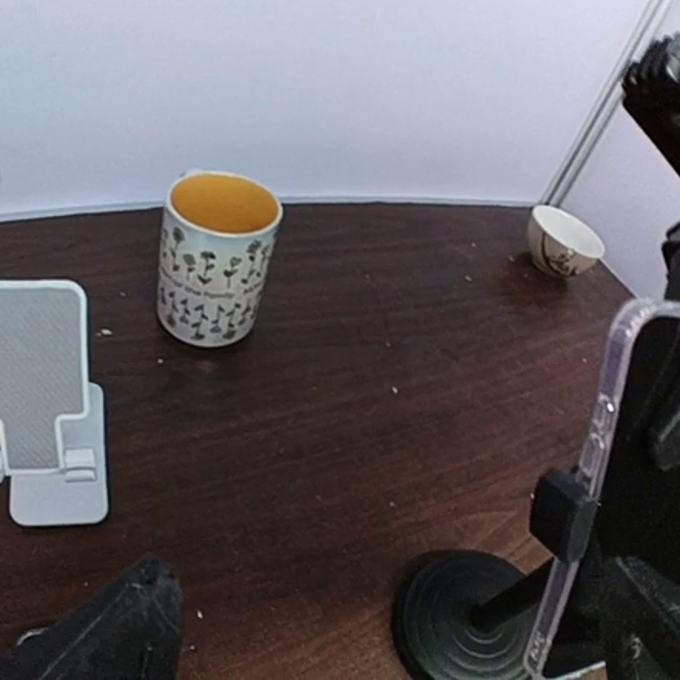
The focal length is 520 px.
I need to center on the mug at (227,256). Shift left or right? Left, as far as I can tell.
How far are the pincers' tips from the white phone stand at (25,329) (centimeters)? roughly 21.5 centimeters
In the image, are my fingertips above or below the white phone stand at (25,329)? In the image, the fingertips are below the white phone stand at (25,329).
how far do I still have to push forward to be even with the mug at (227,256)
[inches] Around 10.7 inches to go.
